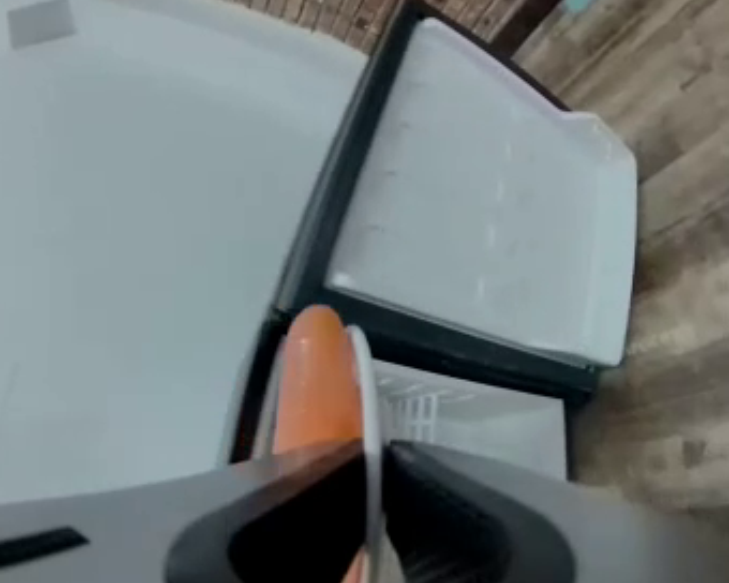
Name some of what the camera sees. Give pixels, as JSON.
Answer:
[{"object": "carrot", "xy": [316, 382]}]

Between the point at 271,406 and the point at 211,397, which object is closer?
the point at 271,406

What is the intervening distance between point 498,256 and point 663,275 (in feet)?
0.989

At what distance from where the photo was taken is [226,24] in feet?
2.622

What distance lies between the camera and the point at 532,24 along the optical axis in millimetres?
783

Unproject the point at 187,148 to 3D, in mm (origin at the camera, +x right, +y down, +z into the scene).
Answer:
(-471, -371, 758)

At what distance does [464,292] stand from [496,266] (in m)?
0.051

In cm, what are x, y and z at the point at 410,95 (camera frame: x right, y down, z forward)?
(4.6, -20.3, 29.9)

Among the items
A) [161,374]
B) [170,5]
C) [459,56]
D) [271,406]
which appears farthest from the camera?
[170,5]

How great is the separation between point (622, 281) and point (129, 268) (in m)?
0.859

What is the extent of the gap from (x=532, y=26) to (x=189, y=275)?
124.2 centimetres

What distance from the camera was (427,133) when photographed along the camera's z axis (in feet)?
0.995

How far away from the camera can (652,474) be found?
0.302 metres

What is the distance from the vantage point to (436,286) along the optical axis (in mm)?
295

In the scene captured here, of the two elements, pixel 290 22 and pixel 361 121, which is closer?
pixel 361 121

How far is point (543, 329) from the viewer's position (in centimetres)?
33.5

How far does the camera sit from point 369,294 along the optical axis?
0.272 meters

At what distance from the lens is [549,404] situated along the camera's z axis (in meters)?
0.431
